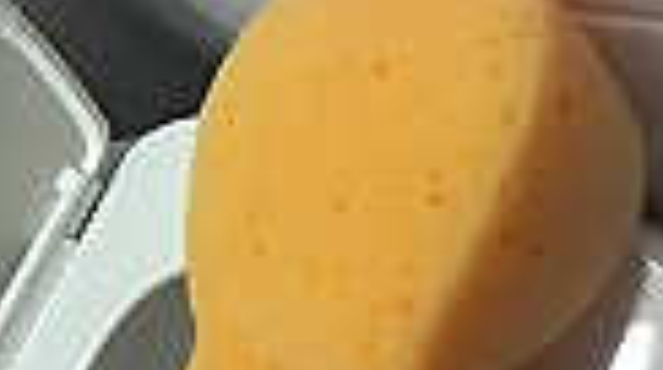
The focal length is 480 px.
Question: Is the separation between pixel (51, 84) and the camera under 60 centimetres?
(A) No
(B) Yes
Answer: B

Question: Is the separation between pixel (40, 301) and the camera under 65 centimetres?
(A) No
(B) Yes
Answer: B

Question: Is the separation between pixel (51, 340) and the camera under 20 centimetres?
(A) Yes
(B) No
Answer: B

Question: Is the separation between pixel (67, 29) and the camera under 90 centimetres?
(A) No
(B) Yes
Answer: B

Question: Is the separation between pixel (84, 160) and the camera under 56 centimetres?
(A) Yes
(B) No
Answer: A

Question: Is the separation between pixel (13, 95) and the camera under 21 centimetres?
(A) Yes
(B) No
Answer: B

